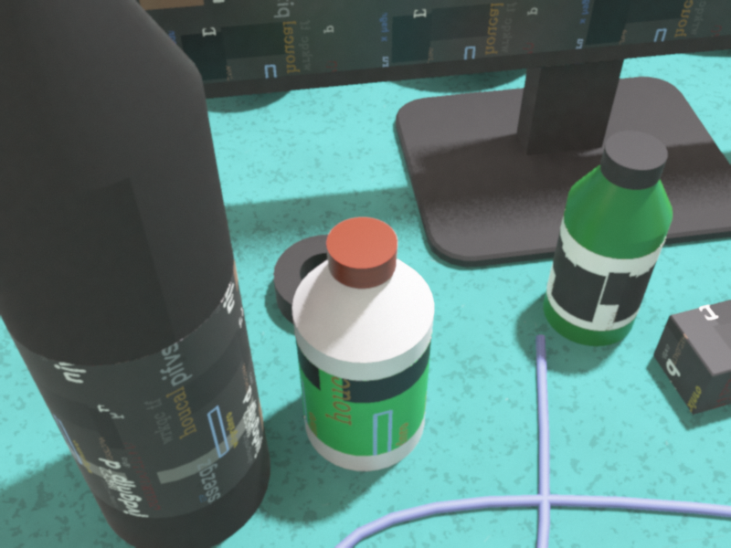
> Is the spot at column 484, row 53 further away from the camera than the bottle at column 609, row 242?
yes
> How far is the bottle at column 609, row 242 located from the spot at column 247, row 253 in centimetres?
22.9
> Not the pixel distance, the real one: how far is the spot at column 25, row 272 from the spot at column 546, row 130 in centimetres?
40.1
